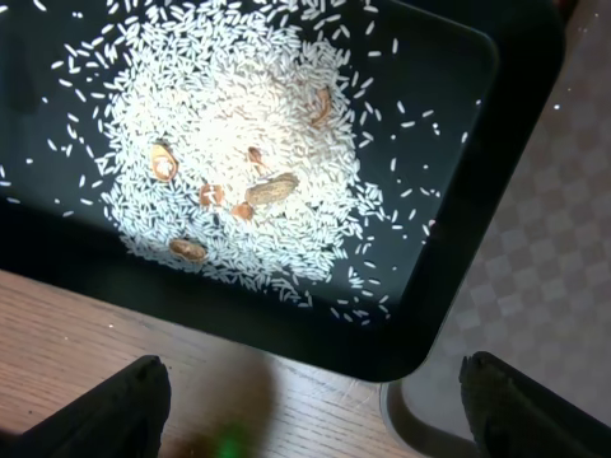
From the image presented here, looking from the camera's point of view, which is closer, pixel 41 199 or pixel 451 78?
pixel 451 78

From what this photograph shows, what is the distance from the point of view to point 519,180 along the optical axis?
21.4 cm

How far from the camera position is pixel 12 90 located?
21.3cm

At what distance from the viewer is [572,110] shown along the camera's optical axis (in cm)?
20.4

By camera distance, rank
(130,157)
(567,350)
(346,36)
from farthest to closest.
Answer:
(567,350), (130,157), (346,36)

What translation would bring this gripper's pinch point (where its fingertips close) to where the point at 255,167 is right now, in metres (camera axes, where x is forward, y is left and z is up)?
(0.117, 0.026, 0.065)

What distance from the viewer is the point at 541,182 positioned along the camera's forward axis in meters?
0.214

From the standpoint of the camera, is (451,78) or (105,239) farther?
(105,239)

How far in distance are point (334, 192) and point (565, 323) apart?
0.155 m

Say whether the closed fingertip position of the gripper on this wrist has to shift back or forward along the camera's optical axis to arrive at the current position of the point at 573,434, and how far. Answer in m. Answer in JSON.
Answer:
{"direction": "back", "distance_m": 0.037}

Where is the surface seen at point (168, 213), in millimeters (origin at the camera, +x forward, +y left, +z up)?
(226, 74, 9)

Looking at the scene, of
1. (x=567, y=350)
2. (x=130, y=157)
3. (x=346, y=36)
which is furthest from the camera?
(x=567, y=350)

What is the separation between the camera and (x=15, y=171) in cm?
22.5

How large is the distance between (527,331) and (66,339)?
276mm

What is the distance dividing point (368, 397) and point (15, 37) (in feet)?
0.908

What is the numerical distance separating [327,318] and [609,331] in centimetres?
16.3

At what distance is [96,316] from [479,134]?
239 millimetres

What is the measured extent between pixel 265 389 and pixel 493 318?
0.471 feet

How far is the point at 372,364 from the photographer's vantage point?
0.215 meters

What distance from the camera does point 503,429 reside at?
7.7cm

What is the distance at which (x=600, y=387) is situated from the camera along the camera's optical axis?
0.245 meters

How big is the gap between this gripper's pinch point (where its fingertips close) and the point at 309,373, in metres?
0.167

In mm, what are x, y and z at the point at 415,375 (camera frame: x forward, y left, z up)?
(248, -66, -89)

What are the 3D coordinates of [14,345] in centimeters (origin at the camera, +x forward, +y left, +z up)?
(25.7, 18.1, -7.3)

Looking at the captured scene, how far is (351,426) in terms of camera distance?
0.262 meters

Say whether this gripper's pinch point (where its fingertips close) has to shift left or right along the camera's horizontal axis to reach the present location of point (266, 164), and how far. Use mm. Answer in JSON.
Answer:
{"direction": "left", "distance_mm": 20}

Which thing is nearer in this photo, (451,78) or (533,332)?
(451,78)
